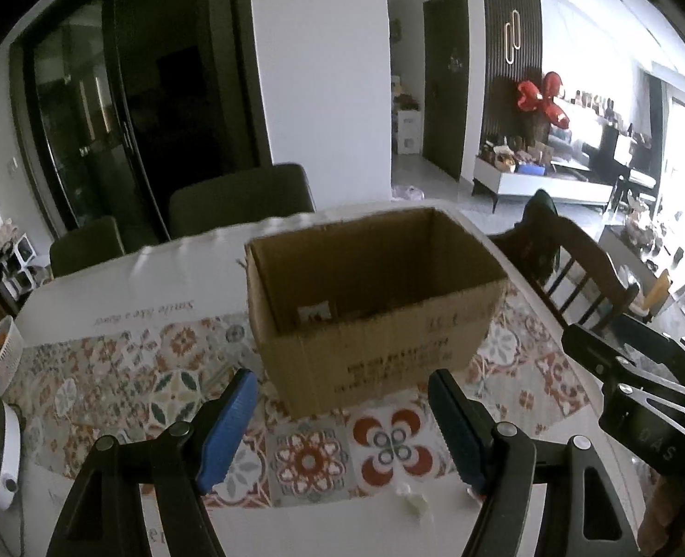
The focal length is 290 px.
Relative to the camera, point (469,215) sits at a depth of 2070 mm.
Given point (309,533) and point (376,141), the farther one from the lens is point (376,141).
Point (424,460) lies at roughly 242 mm from the camera.
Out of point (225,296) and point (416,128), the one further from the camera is point (416,128).
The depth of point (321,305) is 371 mm.
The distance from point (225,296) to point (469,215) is 2087 mm.
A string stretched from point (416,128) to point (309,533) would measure 3663 mm.
